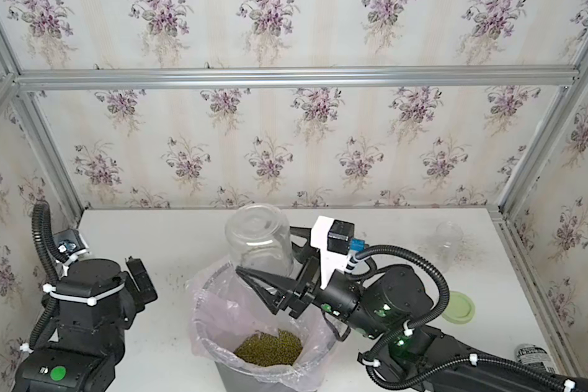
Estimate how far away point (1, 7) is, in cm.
86.4
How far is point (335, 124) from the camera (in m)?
1.09
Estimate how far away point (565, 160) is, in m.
1.05
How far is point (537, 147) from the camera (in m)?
1.11
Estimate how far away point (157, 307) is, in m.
0.66
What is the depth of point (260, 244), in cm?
55.2
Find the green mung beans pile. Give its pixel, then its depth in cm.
(280, 347), 92.5 cm
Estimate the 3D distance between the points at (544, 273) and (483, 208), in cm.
23.8
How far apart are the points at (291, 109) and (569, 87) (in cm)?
60.9
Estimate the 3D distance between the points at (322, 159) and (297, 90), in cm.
19.5
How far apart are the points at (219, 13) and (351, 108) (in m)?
0.36
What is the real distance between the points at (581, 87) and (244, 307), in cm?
86.1
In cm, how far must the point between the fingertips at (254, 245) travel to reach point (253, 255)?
4.3
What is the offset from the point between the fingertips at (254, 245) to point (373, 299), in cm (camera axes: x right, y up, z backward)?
14.7, -6.6, 6.6
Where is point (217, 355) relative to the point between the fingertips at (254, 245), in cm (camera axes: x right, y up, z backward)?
-5.9, -16.2, -5.9
